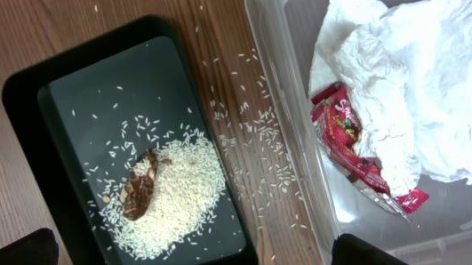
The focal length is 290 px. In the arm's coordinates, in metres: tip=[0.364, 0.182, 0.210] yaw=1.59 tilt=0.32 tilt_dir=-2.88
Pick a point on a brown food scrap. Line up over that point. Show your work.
Brown food scrap: pixel (139, 188)
Spot straight below the gripper: (211, 147)
Error right in the picture ≈ -0.073 m
Error up in the picture ≈ -0.041 m
Picture right, in the arm's axes = (cos(yaw), sin(yaw)) = (cos(1.59), sin(1.59)) = (-0.019, 1.000)
Picture up, in the arm's axes = (-sin(yaw), cos(yaw)) = (-1.000, -0.019)
Move = error right * picture right + error up * picture up = -0.073 * (-0.019, 1.000) + (-0.041) * (-1.000, -0.019) = (0.042, -0.072) m
New position = tip + move = (0.364, 0.182) + (0.042, -0.072) = (0.406, 0.110) m
Length of the move = sqrt(0.042^2 + (-0.072)^2) = 0.083 m
Lined up to begin with (within 0.02 m)? 0.083 >= 0.02, so no
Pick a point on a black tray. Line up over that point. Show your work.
Black tray: pixel (133, 59)
Spot straight below the gripper: (211, 147)
Error right in the picture ≈ -0.082 m
Error up in the picture ≈ 0.090 m
Picture right, in the arm's axes = (cos(yaw), sin(yaw)) = (cos(1.59), sin(1.59)) = (-0.019, 1.000)
Picture up, in the arm's axes = (-sin(yaw), cos(yaw)) = (-1.000, -0.019)
Move = error right * picture right + error up * picture up = -0.082 * (-0.019, 1.000) + 0.090 * (-1.000, -0.019) = (-0.088, -0.084) m
New position = tip + move = (0.364, 0.182) + (-0.088, -0.084) = (0.276, 0.098) m
Length of the move = sqrt((-0.088)^2 + (-0.084)^2) = 0.122 m
Lined up to begin with (within 0.02 m)? 0.122 >= 0.02, so no
